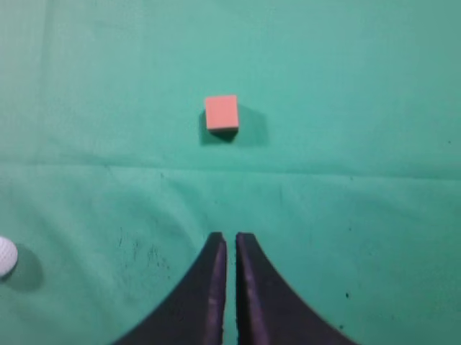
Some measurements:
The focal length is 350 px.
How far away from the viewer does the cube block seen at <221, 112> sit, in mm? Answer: Depth: 338 mm.
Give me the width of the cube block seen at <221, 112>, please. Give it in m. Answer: 0.030 m, roughly.
